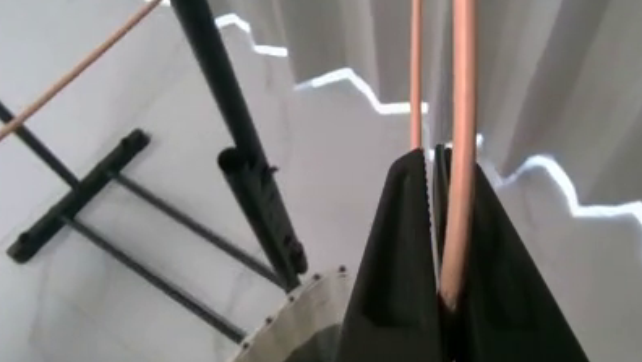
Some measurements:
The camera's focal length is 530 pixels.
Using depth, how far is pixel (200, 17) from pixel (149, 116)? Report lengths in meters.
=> 1.21 meters
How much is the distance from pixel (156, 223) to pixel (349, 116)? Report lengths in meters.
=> 0.55 meters
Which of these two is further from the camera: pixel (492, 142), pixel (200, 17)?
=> pixel (492, 142)
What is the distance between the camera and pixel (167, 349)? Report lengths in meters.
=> 1.15 meters
